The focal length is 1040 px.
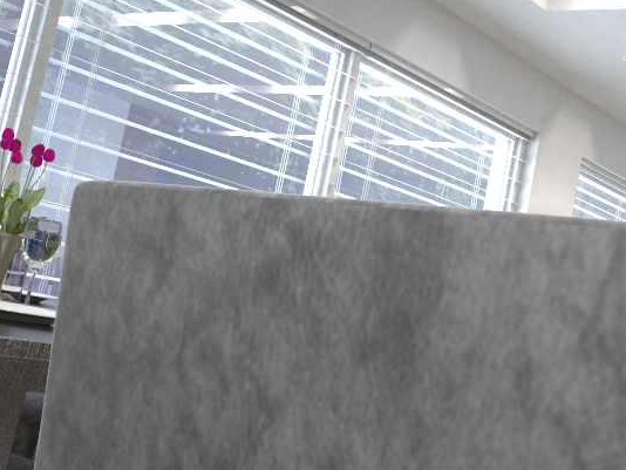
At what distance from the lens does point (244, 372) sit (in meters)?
0.44

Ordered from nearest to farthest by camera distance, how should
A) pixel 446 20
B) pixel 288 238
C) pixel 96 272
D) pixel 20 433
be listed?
1. pixel 288 238
2. pixel 96 272
3. pixel 20 433
4. pixel 446 20

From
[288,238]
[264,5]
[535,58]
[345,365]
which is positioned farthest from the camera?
[535,58]

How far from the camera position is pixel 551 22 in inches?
218

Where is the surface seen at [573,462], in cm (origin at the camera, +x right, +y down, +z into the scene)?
(8, 7, 33)

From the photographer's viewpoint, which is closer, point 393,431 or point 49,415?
point 393,431

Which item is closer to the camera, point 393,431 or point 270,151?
point 393,431

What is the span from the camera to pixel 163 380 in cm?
48

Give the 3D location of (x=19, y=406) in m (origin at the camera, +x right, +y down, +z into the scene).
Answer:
(-0.30, 0.17, 1.11)

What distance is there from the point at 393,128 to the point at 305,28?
0.92 meters

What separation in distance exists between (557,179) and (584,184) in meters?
0.74

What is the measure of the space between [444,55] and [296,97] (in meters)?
1.08

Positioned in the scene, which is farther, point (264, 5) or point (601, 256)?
point (264, 5)

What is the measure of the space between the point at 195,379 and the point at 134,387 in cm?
5

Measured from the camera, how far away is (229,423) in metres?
0.45

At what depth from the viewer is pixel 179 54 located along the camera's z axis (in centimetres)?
454

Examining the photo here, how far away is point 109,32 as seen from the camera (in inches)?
168

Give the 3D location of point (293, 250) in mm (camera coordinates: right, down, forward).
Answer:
(-8, 6, 426)

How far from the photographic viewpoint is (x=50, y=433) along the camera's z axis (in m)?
0.55

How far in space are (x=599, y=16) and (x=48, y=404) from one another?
5.14 m

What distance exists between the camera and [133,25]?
4340 millimetres

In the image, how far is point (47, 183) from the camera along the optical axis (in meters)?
4.13

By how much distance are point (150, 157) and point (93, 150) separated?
292 mm
